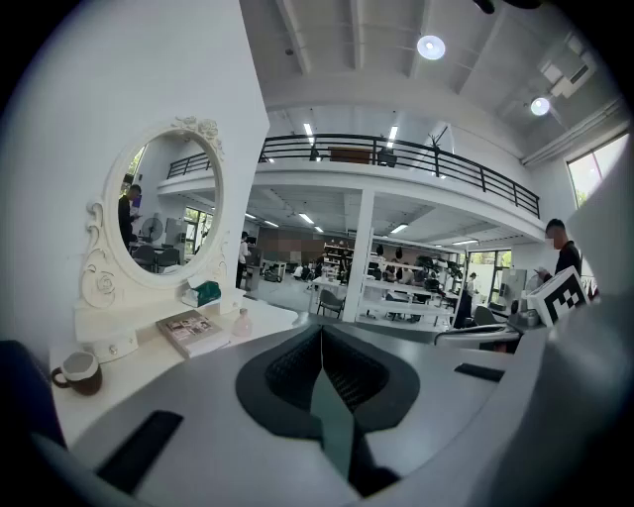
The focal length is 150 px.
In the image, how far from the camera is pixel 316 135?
274.8 cm

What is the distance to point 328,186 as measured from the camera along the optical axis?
2.536m

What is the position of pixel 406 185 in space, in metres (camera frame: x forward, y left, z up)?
(2.290, -1.574, 1.187)

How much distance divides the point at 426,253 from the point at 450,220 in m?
1.208

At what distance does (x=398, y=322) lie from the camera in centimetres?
295.5

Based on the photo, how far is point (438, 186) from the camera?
82.92 inches

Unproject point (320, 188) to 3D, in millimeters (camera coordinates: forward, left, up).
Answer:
(2686, -53, 1208)

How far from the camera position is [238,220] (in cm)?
81.1

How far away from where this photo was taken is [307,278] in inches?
194.36

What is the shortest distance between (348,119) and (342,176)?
282.4 cm

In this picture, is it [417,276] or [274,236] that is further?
[274,236]

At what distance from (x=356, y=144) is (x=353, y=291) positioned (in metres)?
2.921

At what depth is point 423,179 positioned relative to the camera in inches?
85.28

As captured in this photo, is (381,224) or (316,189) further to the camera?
(381,224)

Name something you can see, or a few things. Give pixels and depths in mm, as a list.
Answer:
- container (243,322): 507 mm

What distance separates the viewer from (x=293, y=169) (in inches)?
101.45

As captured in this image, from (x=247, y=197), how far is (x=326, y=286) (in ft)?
8.579

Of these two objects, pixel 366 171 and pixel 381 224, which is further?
pixel 381 224
